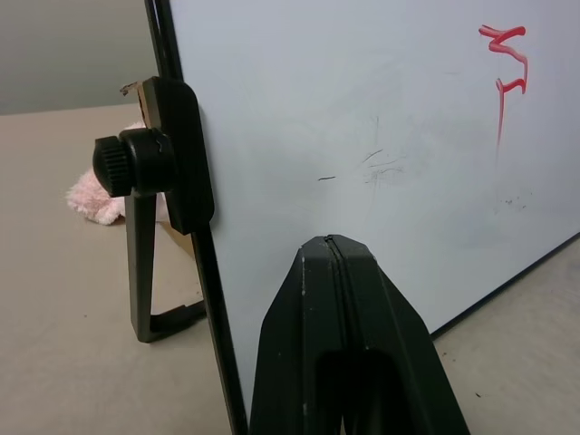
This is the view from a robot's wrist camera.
From where this photo was taken, how far away is the black knob at pixel column 137, row 163? Measure in m.

0.082 meters

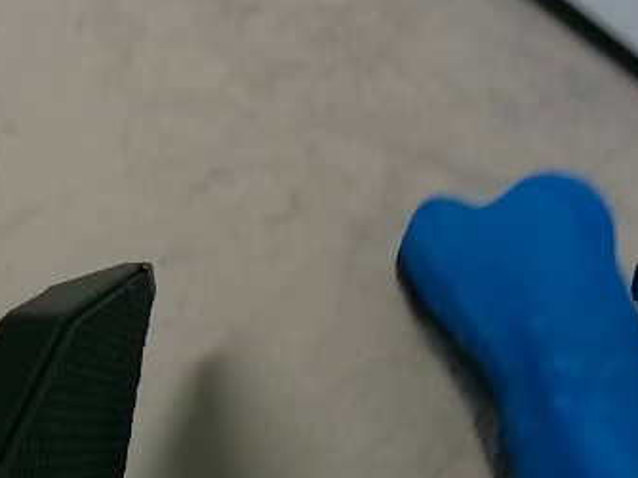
From where this photo was taken, how far away is the eraser at pixel column 574, row 402? Measure in m.

0.111 meters

